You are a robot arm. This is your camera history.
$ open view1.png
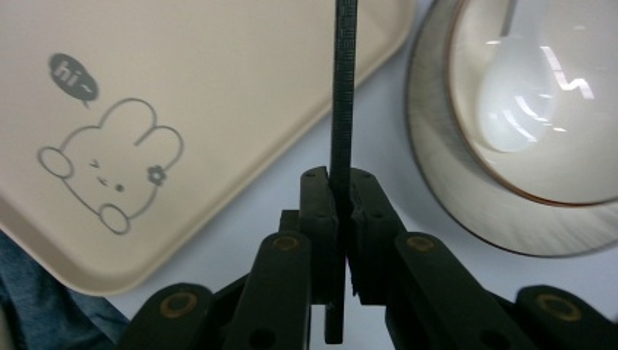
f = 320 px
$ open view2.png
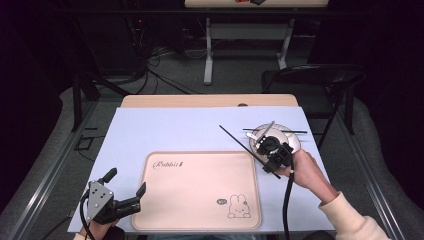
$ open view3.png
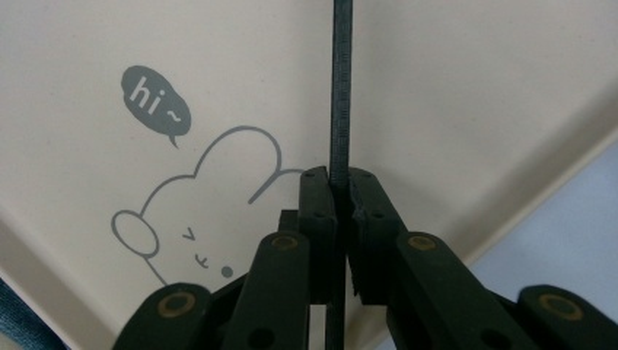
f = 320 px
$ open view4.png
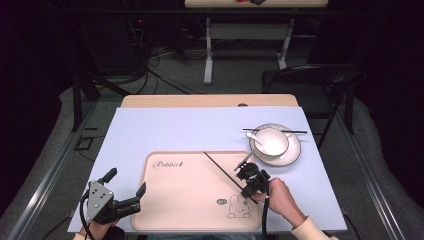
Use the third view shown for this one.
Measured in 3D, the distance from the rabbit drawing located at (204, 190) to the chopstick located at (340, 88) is 65 mm.
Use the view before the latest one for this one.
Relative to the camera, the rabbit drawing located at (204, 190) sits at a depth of 118 mm.
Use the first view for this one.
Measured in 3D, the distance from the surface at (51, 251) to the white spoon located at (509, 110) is 276 mm.
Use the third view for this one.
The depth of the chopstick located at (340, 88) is 82 mm.
